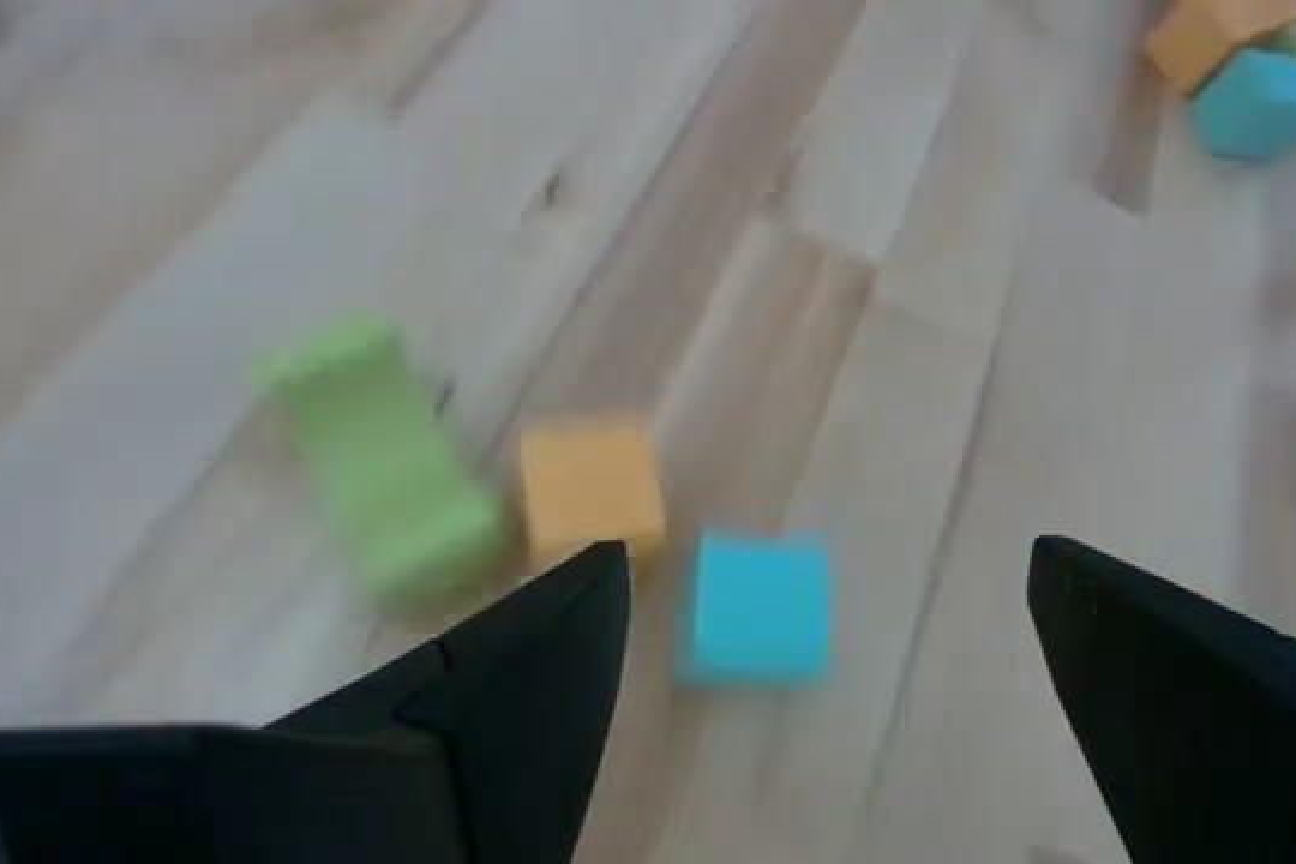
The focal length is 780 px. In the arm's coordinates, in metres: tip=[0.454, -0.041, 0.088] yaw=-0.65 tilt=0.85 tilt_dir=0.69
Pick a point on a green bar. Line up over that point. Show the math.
Green bar: at (378, 462)
Spot straight below the gripper: (739, 659)
Gap right in the picture ~ -0.082 m
Gap up in the picture ~ 0.043 m
Picture right, in the arm's axes = (cos(yaw), sin(yaw)) = (cos(-0.65), sin(-0.65)) = (0.796, -0.605)
Picture up, in the arm's axes = (-sin(yaw), cos(yaw)) = (0.605, 0.796)
Move = gap right * picture right + gap up * picture up = -0.082 * (0.796, -0.605) + 0.043 * (0.605, 0.796) = (-0.039, 0.084) m
Target = tip + move = (0.454, -0.041) + (-0.039, 0.084) = (0.415, 0.043) m
Length of the move = sqrt((-0.039)**2 + 0.084**2) = 0.093 m
Lined up to begin with (within 0.02 m)? 0.093 >= 0.02, so no
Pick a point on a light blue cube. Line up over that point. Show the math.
Light blue cube: at (757, 608)
Spot straight below the gripper: (739, 659)
Gap right in the picture ~ 0.003 m
Gap up in the picture ~ 0.011 m
Picture right, in the arm's axes = (cos(yaw), sin(yaw)) = (cos(-0.65), sin(-0.65)) = (0.796, -0.605)
Picture up, in the arm's axes = (-sin(yaw), cos(yaw)) = (0.605, 0.796)
Move = gap right * picture right + gap up * picture up = 0.003 * (0.796, -0.605) + 0.011 * (0.605, 0.796) = (0.009, 0.007) m
Target = tip + move = (0.454, -0.041) + (0.009, 0.007) = (0.463, -0.034) m
Length of the move = sqrt(0.009**2 + 0.007**2) = 0.011 m
Lined up to begin with (within 0.02 m)? 0.011 < 0.02, so yes
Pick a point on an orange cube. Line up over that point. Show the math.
Orange cube: at (591, 488)
Spot straight below the gripper: (739, 659)
Gap right in the picture ~ -0.034 m
Gap up in the picture ~ 0.035 m
Picture right, in the arm's axes = (cos(yaw), sin(yaw)) = (cos(-0.65), sin(-0.65)) = (0.796, -0.605)
Picture up, in the arm's axes = (-sin(yaw), cos(yaw)) = (0.605, 0.796)
Move = gap right * picture right + gap up * picture up = -0.034 * (0.796, -0.605) + 0.035 * (0.605, 0.796) = (-0.006, 0.048) m
Target = tip + move = (0.454, -0.041) + (-0.006, 0.048) = (0.448, 0.007) m
Length of the move = sqrt((-0.006)**2 + 0.048**2) = 0.048 m
Lined up to begin with (within 0.02 m)? 0.048 >= 0.02, so no
